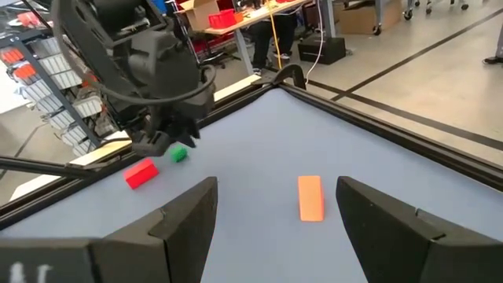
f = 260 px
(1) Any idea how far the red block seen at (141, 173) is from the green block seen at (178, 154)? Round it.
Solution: 3 in or so.
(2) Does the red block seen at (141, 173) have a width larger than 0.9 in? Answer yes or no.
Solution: Yes.
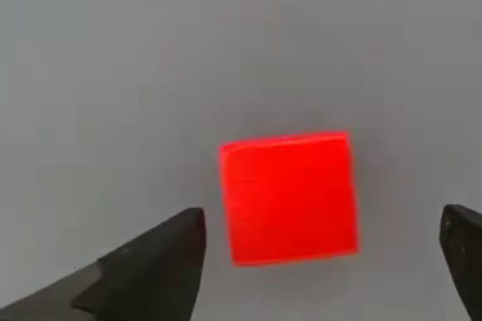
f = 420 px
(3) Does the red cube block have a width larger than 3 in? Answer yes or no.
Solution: No.
